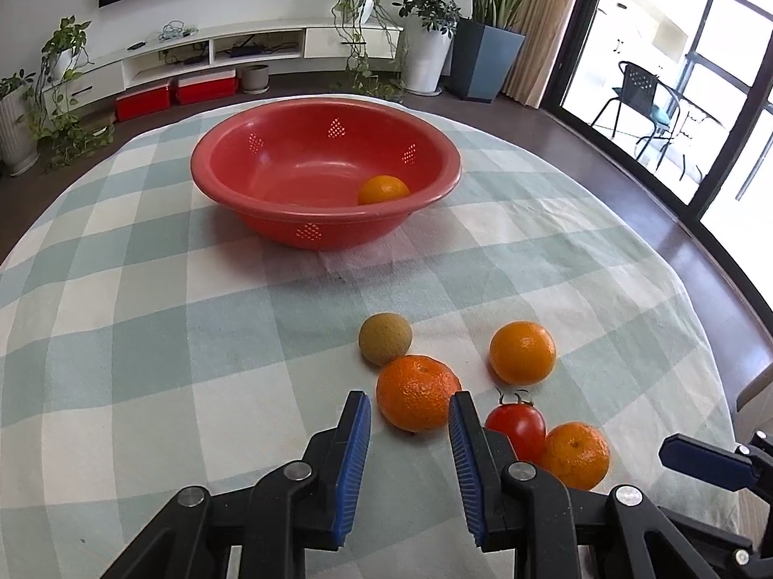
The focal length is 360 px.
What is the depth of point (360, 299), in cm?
21.6
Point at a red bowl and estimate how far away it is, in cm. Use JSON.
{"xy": [291, 164], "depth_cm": 29.5}
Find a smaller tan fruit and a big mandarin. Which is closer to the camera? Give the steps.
Smaller tan fruit: pixel (385, 337), depth ≈ 17.9 cm
Big mandarin: pixel (417, 386), depth ≈ 15.4 cm
Compare the depths: 15.4 < 17.9
Closer to the camera: big mandarin
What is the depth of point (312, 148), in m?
0.301
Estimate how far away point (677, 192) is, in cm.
167.4
